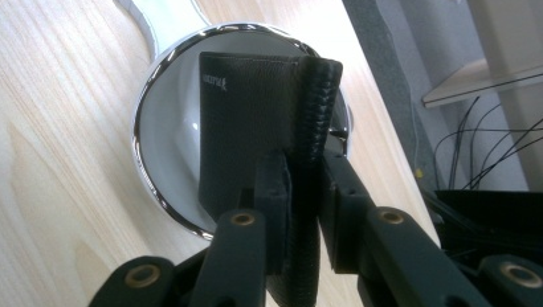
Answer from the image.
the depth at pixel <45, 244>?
0.183 meters.
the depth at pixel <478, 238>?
1.107 meters.
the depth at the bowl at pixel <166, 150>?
0.208 meters.
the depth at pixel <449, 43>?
1.709 meters.
